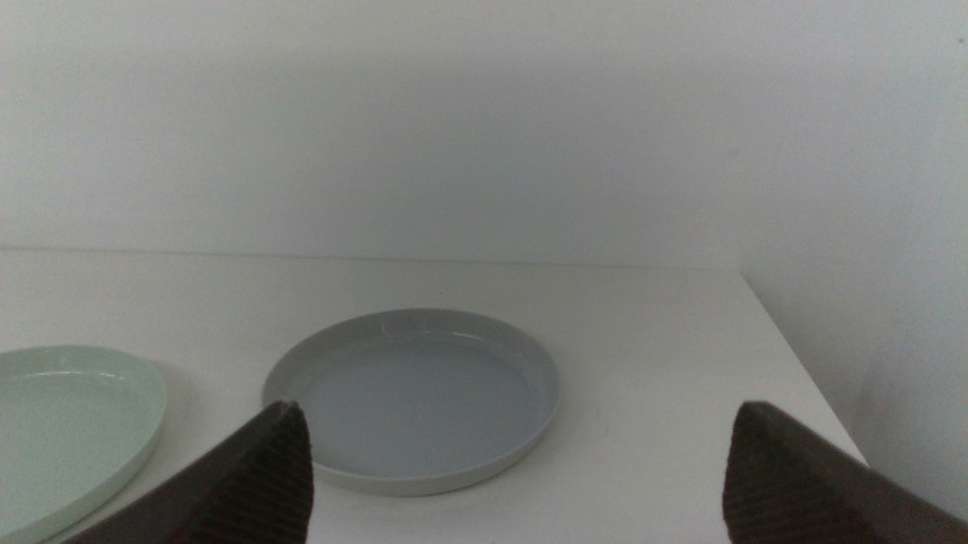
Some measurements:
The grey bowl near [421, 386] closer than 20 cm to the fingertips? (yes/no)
no
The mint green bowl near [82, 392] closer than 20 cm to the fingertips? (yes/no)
no
